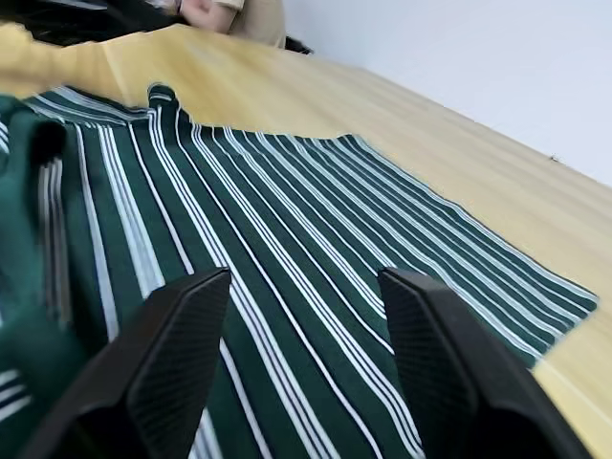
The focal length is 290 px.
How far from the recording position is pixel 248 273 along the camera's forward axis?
6.75 inches

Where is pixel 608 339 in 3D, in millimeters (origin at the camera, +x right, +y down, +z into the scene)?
(222, 68, 208)

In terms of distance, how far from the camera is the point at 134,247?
16.2cm

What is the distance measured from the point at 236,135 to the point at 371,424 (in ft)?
0.927

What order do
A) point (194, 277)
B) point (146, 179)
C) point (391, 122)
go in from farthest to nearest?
point (391, 122) > point (146, 179) > point (194, 277)

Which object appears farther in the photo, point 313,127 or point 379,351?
point 313,127

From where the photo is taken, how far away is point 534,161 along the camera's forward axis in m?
0.559

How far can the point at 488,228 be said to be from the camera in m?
0.301

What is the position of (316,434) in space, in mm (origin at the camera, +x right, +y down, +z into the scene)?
(4, 77, 120)

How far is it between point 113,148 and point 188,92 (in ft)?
0.649

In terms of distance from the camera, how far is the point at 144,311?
6.7cm

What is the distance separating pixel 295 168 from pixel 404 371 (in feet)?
0.794

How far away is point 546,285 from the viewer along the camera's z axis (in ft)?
0.800

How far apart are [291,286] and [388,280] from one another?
0.091 m

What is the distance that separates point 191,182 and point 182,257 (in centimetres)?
8.1

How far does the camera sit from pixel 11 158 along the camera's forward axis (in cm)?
17.3

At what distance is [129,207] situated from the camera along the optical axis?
0.182 metres

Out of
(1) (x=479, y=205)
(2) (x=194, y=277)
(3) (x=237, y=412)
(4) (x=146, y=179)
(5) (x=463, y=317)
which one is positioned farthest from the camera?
(1) (x=479, y=205)

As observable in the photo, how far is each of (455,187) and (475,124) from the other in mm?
443

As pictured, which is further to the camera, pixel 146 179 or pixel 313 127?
pixel 313 127

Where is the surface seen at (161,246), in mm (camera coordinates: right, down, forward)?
(-84, 0, 168)

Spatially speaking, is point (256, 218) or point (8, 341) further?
point (256, 218)

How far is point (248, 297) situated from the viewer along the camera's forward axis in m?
0.159
